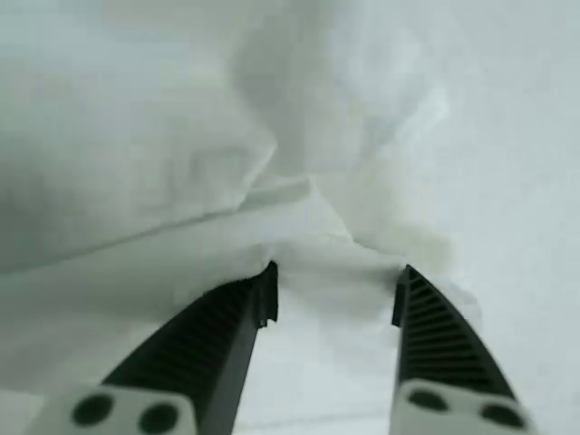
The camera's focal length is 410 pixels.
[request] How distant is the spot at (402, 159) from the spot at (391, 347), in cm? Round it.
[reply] 7 cm
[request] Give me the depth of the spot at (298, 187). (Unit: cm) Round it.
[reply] 13 cm
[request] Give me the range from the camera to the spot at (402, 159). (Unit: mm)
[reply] 137 mm
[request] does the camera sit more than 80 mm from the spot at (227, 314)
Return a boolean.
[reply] True
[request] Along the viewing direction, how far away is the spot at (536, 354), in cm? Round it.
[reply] 16 cm
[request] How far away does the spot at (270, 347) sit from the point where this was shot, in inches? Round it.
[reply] 6 in
